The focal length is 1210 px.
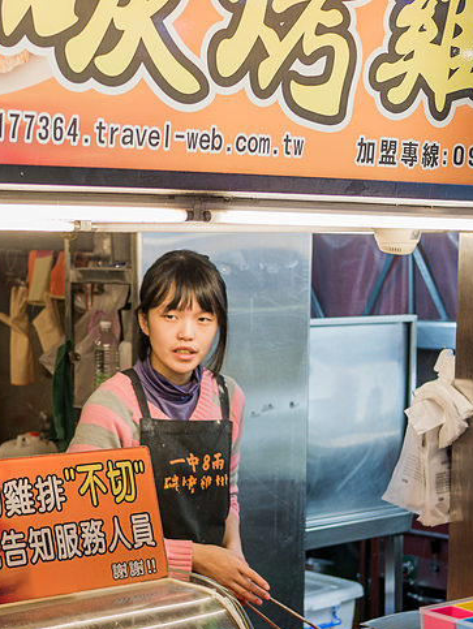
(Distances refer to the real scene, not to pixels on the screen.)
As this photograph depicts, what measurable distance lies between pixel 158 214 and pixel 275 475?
347 centimetres

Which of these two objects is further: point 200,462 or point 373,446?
point 373,446

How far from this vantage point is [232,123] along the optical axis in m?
2.38

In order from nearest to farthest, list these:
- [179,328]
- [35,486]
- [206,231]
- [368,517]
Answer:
[35,486] → [179,328] → [206,231] → [368,517]

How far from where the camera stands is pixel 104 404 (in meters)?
4.06

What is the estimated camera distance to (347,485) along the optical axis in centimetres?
645

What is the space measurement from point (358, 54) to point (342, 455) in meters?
4.04

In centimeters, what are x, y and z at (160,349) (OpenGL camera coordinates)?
(-26, -12, -412)

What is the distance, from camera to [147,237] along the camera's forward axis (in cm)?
539

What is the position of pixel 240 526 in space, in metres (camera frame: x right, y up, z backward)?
(0.02, -0.99, -5.64)

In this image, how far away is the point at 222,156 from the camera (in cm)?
237

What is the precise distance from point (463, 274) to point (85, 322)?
8.79 feet

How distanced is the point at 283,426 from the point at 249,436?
20cm

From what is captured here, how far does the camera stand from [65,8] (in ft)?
7.03

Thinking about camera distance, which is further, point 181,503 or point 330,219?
point 181,503

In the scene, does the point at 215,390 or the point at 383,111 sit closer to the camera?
the point at 383,111

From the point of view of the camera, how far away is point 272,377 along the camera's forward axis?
5.70m

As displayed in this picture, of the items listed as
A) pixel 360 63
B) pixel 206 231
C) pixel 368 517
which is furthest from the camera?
pixel 368 517

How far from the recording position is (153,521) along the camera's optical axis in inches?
91.4

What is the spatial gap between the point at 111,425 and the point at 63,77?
6.60 ft

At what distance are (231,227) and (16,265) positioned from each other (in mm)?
4141

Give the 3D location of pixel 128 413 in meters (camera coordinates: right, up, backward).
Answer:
(-0.36, -0.33, -4.08)

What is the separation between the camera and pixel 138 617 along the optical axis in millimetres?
2126
